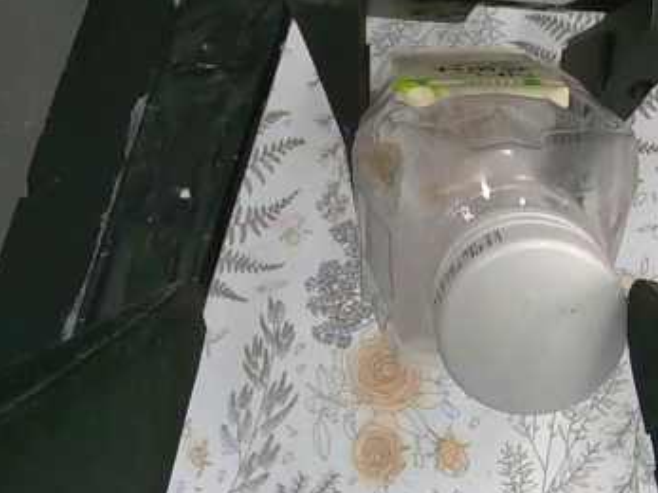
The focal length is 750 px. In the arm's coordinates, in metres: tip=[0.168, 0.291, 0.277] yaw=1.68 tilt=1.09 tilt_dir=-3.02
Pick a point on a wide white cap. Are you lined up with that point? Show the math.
Wide white cap: pixel (530, 300)
Spot straight below the gripper: (418, 312)
Gap right in the image ≈ 0.023 m
Gap up in the image ≈ 0.000 m
Image right, in the arm's axes = (cos(yaw), sin(yaw)) = (cos(1.68), sin(1.68)) = (-0.109, 0.994)
Image up, in the arm's axes = (-sin(yaw), cos(yaw)) = (-0.994, -0.109)
Move = gap right × image right + gap up × image up = 0.023 × (-0.109, 0.994) + 0.000 × (-0.994, -0.109) = (-0.003, 0.023) m
New position = tip + move = (0.168, 0.291) + (-0.003, 0.023) = (0.165, 0.314) m
Distance to move = √((-0.003)² + 0.023²) = 0.023 m
Lined up (within 0.02 m)? 0.023 ≥ 0.02, so no
